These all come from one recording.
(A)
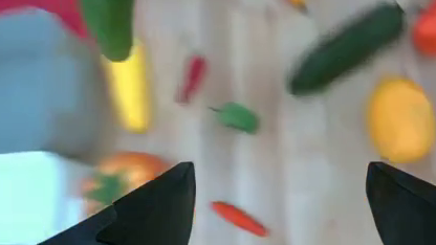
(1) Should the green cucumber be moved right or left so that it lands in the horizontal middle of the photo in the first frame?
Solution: Left.
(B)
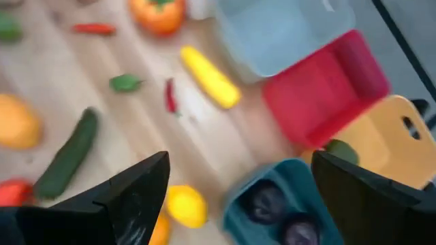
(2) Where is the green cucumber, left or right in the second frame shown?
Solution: Left.
